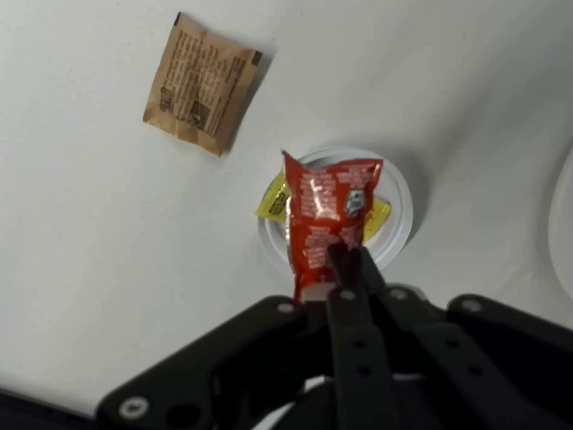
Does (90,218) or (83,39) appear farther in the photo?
(90,218)

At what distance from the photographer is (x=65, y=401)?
1.130ft

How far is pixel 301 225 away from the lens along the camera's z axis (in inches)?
6.13

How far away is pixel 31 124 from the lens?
250 millimetres

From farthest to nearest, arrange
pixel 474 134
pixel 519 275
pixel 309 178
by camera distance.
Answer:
pixel 519 275
pixel 474 134
pixel 309 178

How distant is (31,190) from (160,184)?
79 millimetres

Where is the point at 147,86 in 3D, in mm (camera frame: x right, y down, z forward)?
(-77, -72, 246)

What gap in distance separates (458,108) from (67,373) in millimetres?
330

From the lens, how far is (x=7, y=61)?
0.770 feet

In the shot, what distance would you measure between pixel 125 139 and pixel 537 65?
239 millimetres

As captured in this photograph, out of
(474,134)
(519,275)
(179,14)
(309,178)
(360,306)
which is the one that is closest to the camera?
(360,306)

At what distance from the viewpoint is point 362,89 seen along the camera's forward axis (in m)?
0.255

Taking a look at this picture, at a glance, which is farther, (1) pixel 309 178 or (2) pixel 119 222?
(2) pixel 119 222

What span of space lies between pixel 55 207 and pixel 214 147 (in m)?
0.109

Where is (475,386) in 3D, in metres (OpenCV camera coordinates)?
(0.035, 0.032, 0.085)

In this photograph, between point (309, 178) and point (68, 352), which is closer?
point (309, 178)

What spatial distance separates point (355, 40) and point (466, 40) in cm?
6.0

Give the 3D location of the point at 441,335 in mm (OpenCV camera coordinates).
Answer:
(35, 27, 102)

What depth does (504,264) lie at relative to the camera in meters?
0.319

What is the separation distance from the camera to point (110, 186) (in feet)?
0.887

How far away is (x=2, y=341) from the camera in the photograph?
317 millimetres

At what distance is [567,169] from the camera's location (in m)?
0.274

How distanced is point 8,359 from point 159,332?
0.116m
